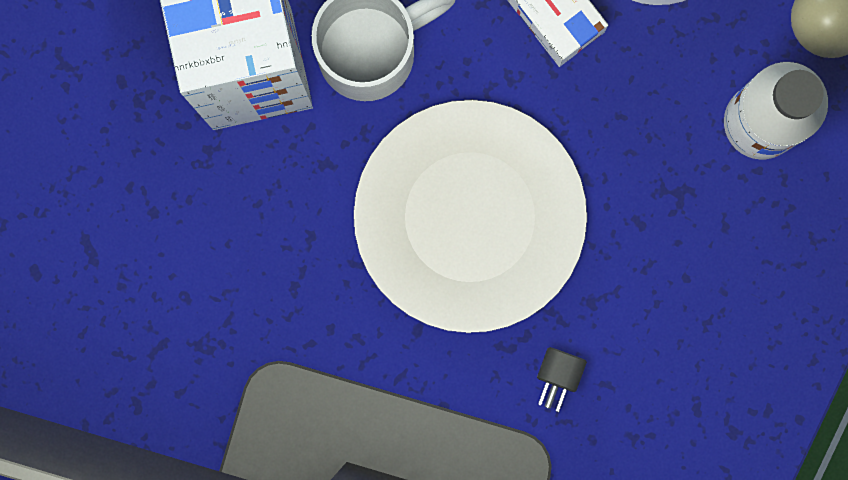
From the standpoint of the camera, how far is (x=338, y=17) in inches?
63.93

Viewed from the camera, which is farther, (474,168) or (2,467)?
(474,168)

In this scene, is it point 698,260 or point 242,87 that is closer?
point 242,87

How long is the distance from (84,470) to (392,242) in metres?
0.426

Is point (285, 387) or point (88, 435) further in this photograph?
point (285, 387)

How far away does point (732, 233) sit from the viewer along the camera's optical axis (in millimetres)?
1621

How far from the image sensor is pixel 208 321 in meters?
1.618

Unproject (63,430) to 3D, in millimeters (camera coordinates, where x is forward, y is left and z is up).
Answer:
(1485, 230, -121)

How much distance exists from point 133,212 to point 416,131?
205mm

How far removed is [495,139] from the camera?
1.615 meters

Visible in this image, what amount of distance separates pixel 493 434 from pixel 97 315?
0.287 metres

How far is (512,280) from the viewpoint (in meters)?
1.611

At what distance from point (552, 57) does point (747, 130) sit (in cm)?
16.0

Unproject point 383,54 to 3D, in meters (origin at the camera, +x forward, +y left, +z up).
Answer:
(1.624, 0.028, 0.129)

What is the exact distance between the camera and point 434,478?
1.602 metres

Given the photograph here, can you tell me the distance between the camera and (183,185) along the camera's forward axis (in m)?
1.623

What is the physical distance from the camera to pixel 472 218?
161.8 cm
